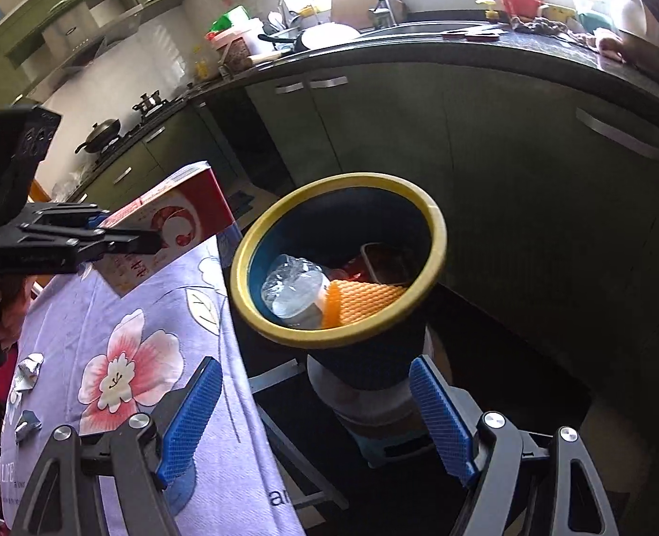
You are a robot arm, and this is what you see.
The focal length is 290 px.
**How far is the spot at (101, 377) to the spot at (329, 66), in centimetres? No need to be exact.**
71

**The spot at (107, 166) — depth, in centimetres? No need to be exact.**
133

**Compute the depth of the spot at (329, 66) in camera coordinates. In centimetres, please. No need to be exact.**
55

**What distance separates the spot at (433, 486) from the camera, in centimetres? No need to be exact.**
56

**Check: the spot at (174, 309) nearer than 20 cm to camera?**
No

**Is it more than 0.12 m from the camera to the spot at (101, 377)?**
Yes

